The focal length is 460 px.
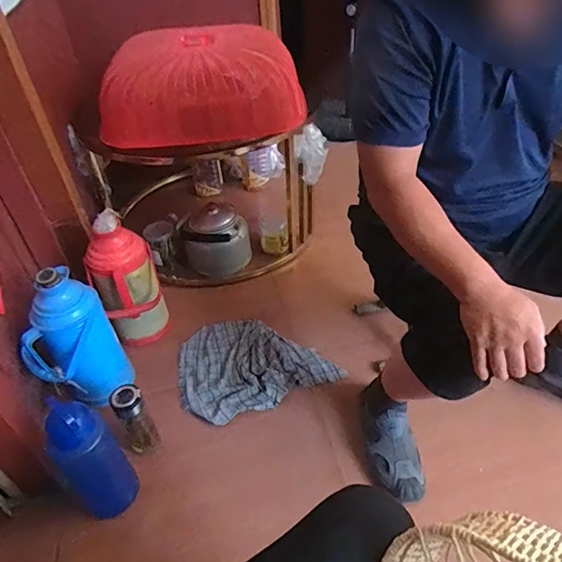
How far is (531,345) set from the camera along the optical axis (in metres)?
0.629

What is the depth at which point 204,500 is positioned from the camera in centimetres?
95.1

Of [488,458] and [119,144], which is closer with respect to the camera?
[488,458]

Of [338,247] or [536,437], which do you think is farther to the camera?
[338,247]

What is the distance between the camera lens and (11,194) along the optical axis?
1.120 m

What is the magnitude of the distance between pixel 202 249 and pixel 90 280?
0.414 m

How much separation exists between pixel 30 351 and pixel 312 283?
799 mm

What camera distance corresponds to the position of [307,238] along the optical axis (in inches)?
60.44

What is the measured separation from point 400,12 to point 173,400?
91.7cm

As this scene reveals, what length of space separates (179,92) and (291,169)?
0.373m

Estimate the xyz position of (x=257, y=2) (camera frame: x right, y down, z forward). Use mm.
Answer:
(-87, -1035, 1695)

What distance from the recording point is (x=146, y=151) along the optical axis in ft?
3.855

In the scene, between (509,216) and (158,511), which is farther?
(158,511)

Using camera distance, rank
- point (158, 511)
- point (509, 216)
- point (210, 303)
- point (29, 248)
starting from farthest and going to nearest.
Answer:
point (210, 303) > point (29, 248) > point (158, 511) > point (509, 216)

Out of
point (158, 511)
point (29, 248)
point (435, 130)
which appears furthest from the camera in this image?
point (29, 248)

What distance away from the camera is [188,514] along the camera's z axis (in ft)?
3.059

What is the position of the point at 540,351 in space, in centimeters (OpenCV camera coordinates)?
(36.2, 9.9, 63.6)

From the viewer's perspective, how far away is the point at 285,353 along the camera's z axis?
1.197m

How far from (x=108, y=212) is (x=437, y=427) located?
0.882 metres

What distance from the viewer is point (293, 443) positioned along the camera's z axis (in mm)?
1024

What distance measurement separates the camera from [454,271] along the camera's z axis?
0.659 m

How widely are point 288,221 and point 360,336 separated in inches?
16.81

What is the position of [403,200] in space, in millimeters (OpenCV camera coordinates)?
(184, -122, 686)
